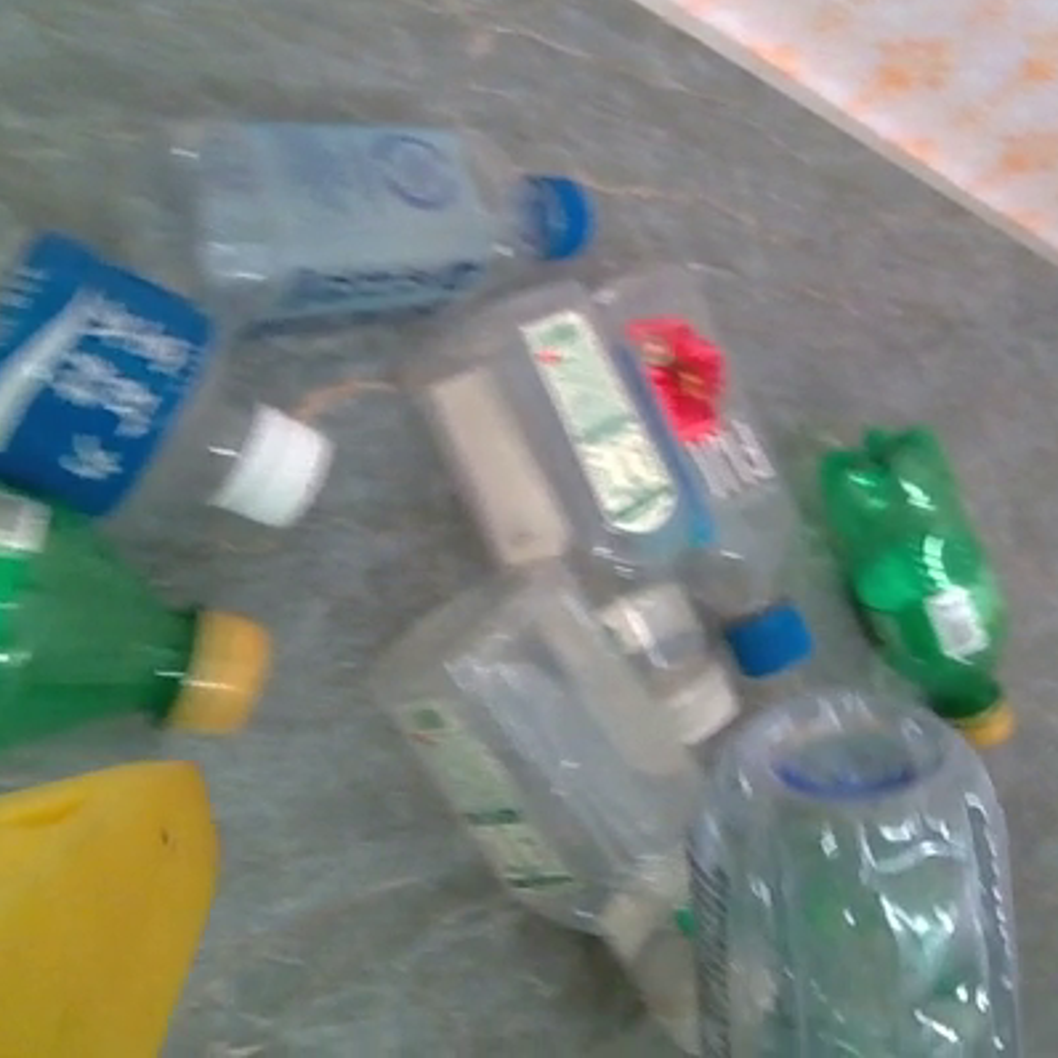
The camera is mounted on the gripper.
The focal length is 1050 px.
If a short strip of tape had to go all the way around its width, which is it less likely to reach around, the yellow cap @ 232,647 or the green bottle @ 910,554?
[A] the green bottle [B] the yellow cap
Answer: [A] the green bottle
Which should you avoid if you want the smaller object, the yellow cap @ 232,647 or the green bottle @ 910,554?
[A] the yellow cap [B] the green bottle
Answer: [B] the green bottle
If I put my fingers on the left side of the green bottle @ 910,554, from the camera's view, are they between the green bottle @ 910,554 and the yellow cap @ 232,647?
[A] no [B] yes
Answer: [B] yes
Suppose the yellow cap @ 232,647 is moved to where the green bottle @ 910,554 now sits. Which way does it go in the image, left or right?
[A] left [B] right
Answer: [B] right
